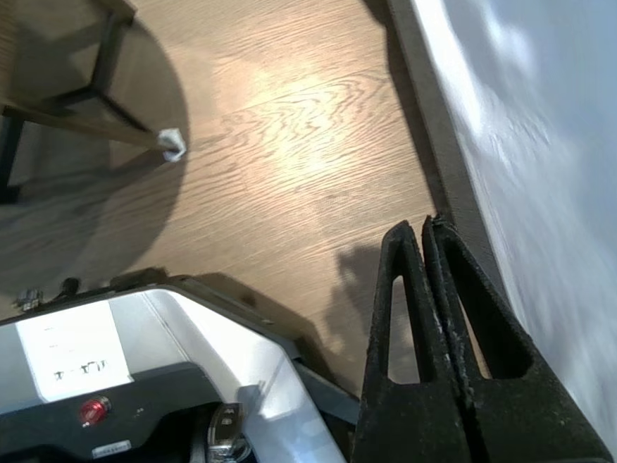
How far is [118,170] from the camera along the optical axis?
820mm

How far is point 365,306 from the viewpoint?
0.790 m

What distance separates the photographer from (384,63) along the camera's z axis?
2.519ft

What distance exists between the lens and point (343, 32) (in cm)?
77.1

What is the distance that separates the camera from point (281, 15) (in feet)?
2.536

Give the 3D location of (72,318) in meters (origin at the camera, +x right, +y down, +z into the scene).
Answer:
(-0.269, 0.100, 0.546)

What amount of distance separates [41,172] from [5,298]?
23.5cm

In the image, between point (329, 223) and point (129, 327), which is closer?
point (129, 327)

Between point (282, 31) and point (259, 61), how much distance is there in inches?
2.54

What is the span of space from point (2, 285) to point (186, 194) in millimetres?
369

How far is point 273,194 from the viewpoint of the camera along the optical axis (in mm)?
796

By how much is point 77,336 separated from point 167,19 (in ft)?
1.783

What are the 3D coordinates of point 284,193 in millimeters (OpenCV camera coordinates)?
(-39, -66, 794)

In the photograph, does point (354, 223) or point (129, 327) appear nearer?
point (129, 327)

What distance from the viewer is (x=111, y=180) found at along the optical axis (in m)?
0.822

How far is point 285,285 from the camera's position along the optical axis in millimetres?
802

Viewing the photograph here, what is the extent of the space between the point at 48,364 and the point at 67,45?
0.563 meters

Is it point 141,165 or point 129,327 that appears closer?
point 129,327

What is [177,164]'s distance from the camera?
0.811 metres

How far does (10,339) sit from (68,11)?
22.83 inches

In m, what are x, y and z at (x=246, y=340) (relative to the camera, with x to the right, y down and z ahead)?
(-0.073, 0.129, 0.551)
